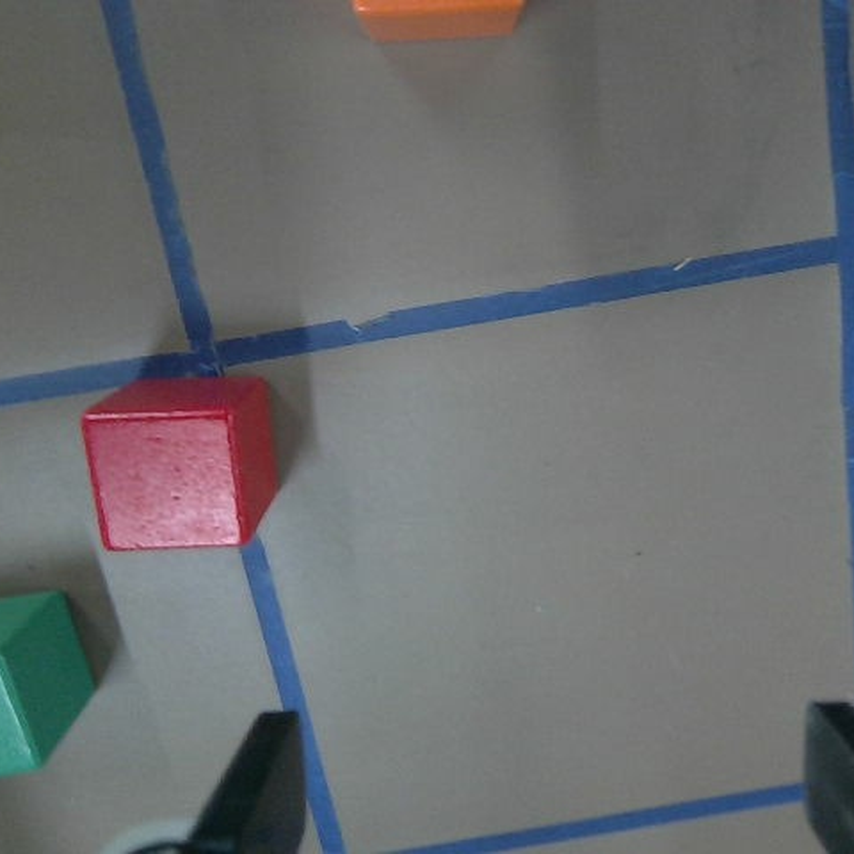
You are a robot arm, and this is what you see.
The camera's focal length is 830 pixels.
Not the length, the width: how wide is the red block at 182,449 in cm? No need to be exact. 6 centimeters
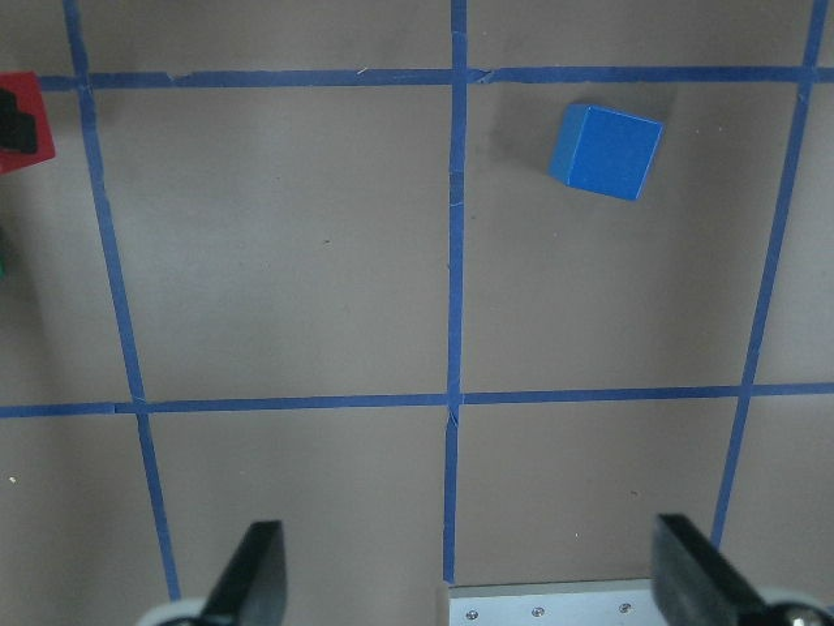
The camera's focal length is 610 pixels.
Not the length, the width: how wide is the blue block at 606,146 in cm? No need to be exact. 6 centimeters
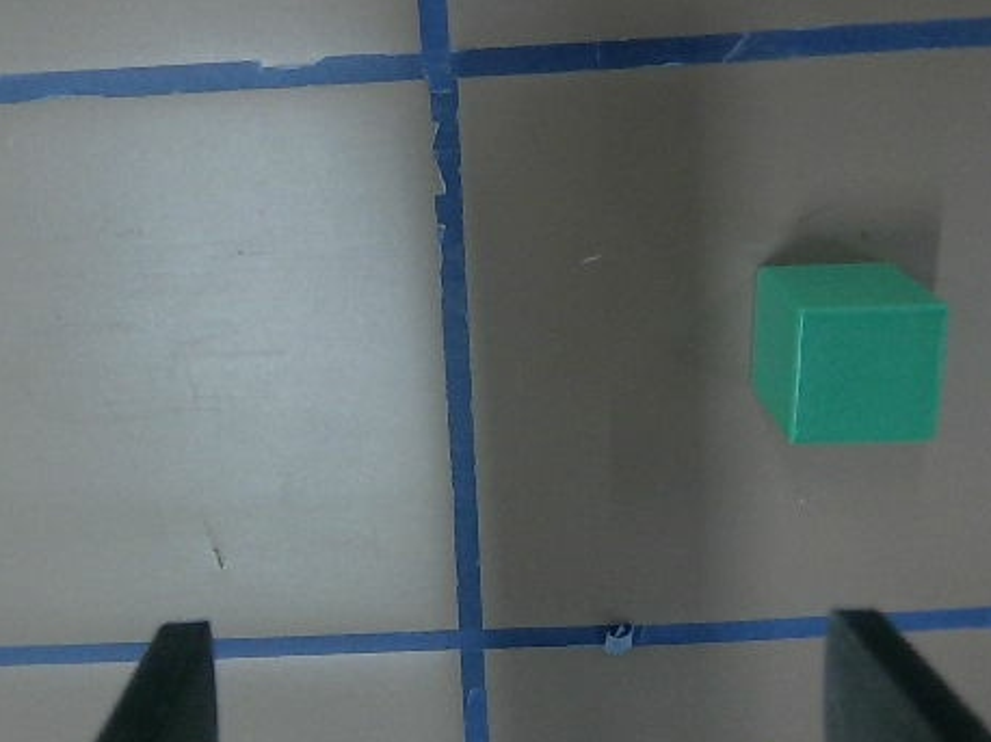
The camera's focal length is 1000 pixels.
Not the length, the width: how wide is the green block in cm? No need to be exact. 6 centimeters
